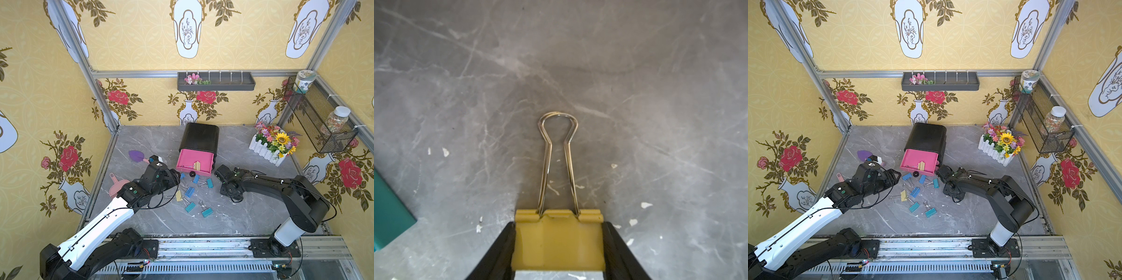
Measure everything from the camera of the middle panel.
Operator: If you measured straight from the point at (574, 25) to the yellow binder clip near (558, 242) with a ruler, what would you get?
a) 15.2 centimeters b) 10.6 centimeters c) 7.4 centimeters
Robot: b) 10.6 centimeters
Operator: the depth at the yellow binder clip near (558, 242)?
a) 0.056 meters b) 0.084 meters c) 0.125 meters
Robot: b) 0.084 meters
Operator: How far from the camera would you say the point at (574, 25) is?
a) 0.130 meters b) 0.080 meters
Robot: b) 0.080 meters
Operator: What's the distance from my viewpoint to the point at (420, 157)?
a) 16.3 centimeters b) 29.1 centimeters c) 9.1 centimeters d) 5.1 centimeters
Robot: c) 9.1 centimeters
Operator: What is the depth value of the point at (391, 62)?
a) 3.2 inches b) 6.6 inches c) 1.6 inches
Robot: a) 3.2 inches
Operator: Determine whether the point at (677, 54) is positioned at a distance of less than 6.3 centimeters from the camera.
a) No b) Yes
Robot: a) No
